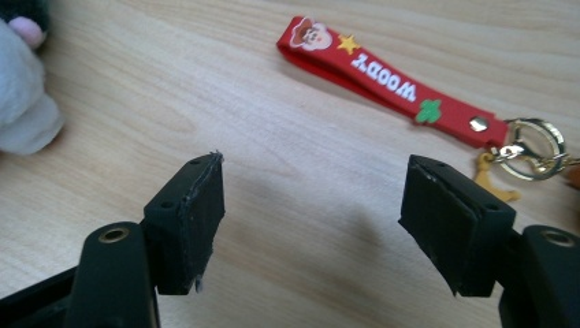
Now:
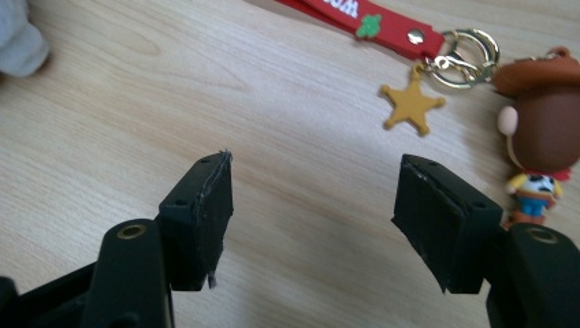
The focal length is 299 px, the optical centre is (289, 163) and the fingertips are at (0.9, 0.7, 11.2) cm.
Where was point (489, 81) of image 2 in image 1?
[559, 172]
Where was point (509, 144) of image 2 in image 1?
out of view
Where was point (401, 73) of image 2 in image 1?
[465, 162]
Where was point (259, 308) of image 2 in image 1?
out of view
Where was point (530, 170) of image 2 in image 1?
out of view
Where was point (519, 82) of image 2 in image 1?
out of view
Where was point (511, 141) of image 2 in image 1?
out of view
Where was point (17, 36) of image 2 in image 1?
[30, 110]
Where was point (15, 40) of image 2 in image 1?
[27, 115]
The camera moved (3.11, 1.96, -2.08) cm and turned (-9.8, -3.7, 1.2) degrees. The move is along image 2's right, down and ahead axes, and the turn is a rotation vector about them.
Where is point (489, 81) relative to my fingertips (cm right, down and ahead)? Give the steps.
Same point in image 1: (559, 172)
Lens distortion: small
Without the rotation = (559, 172) rotated by (9.8, 3.7, -1.2) degrees = (599, 113)
Parallax in x = 599 - 489 = 110 px
Pixels from centre = 599 - 289 = 310 px
Depth = (focal length * move right - pixels from centre * move ahead) / parallax = (299 * 3.11 - 310 * (-2.08)) / 110 = (929.89 - (-644.8)) / 110 = 1574.69 / 110 = 14.3 cm
Right of the camera = (x - centre x) * depth / focal length = (489 - 289) * 14.3 / 299 = 9.6 cm
Down from the camera = (y - centre y) * depth / focal length = (81 - 163) * 14.3 / 299 = -3.9 cm
Offset = (right, down, depth) - fingertips = (9.6, -3.9, 14.3) - (0.9, 0.7, 11.2) = (8.7, -4.6, 3.1) cm
Is that point where the fingertips would close? no
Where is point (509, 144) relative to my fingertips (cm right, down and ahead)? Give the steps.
Same point in image 1: out of view, so can't triangulate
Depth: about 12.5 cm
Right of the camera = (x - centre x) * depth / focal length = (509 - 289) * 12.5 / 299 = 9.2 cm
Down from the camera = (y - centre y) * depth / focal length = (144 - 163) * 12.5 / 299 = -0.8 cm
Offset = (right, down, depth) - fingertips = (9.2, -0.8, 12.5) - (0.9, 0.7, 11.2) = (8.3, -1.5, 1.3) cm
Is that point where the fingertips would close? no
